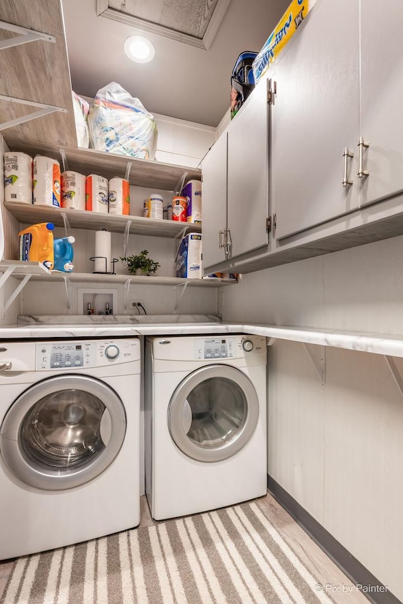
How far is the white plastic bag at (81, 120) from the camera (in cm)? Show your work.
Edge pixels: (80, 96), (85, 149)
Real size ≈ 34.4 cm
Apparent size = √((85 − 80)² + (149 − 96)²) = 53 px
Focal length ≈ 300 px
Distance from the camera = focal length × real size / apparent size = 300 × 34.4 / 53 = 194.7 cm
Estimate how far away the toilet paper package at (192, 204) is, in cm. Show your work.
Edge pixels: (191, 179), (191, 223)
Real size ≈ 32.6 cm
Apparent size = 223 − 179 = 44 px
Distance from the camera = focal length × real size / apparent size = 300 × 32.6 / 44 = 222.3 cm
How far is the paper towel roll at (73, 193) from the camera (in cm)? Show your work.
Edge pixels: (73, 171), (73, 209)
Real size ≈ 24.8 cm
Apparent size = 209 − 171 = 38 px
Distance from the camera = focal length × real size / apparent size = 300 × 24.8 / 38 = 195.8 cm
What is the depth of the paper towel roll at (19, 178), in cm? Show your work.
Edge pixels: (18, 152), (18, 202)
Real size ≈ 29.7 cm
Apparent size = 202 − 152 = 50 px
Distance from the camera = focal length × real size / apparent size = 300 × 29.7 / 50 = 178.2 cm
